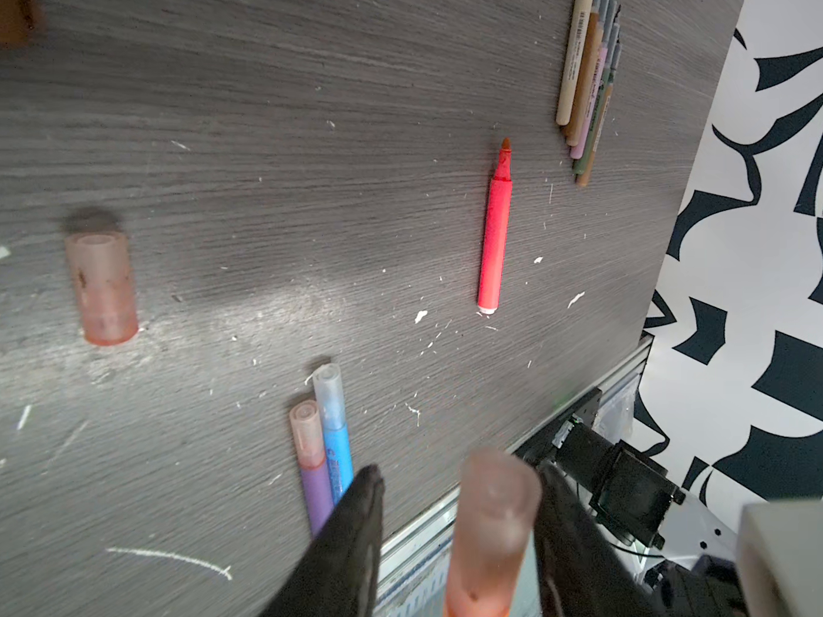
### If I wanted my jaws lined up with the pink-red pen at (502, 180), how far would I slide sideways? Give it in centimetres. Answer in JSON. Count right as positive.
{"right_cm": 3.5}

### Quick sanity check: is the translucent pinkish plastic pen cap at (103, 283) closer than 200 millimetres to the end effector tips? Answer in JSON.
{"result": true}

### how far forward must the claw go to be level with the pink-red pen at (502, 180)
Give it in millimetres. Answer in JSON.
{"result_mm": 200}

